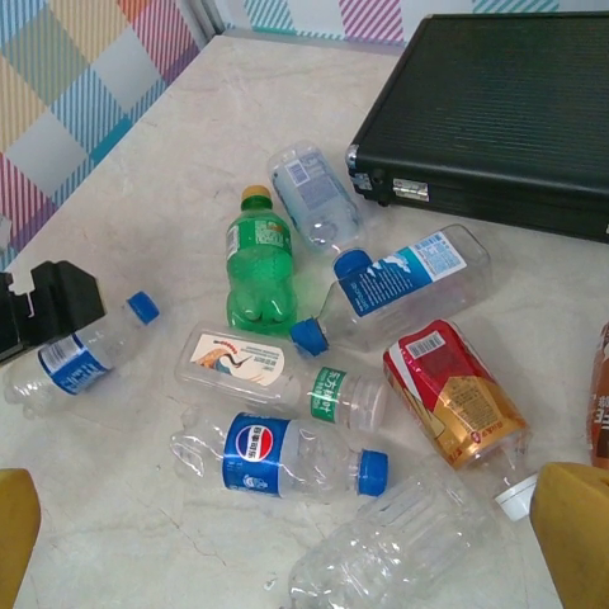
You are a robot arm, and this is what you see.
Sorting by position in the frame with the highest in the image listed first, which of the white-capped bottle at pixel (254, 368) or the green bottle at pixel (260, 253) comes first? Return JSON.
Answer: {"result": "the green bottle"}
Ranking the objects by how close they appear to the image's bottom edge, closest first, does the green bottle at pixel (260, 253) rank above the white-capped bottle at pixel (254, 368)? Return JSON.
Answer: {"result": "no"}
